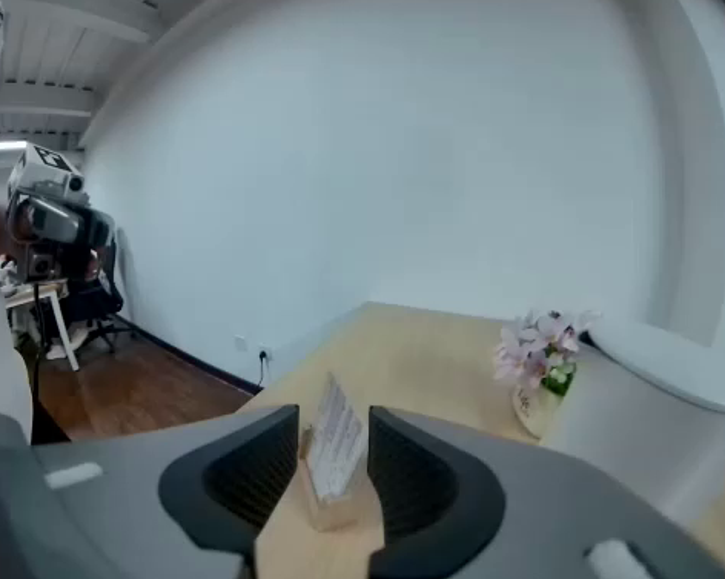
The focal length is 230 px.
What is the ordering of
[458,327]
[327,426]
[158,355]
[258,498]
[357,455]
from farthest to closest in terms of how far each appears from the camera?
[158,355] → [458,327] → [327,426] → [357,455] → [258,498]

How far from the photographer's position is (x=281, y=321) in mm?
1107

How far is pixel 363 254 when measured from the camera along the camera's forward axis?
34.56 inches

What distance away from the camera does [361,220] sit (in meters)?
0.848

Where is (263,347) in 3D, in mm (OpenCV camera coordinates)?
(-553, 330, 1205)

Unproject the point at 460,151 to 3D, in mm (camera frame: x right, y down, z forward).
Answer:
(323, -444, 676)

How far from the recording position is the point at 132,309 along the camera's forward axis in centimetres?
182.1

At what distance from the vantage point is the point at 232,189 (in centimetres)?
103.3

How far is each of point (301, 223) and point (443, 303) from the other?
2.116 ft

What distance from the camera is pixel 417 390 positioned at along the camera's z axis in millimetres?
405

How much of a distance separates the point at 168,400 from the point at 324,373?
1.560m

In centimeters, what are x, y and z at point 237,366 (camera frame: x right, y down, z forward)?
(-81.8, 51.0, 134.9)

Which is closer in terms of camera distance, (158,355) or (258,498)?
(258,498)

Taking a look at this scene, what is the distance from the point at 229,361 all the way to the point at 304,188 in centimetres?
121.6

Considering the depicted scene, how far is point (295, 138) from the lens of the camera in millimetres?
859

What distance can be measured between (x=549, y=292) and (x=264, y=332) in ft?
4.149

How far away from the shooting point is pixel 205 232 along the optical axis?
1.168 m

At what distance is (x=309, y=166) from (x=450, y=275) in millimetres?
688

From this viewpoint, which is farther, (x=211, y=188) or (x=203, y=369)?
(x=203, y=369)

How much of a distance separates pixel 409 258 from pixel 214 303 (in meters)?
1.195

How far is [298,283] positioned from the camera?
1.015 m

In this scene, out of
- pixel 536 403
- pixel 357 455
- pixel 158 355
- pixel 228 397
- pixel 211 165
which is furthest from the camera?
pixel 158 355

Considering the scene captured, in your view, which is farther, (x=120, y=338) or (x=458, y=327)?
(x=120, y=338)
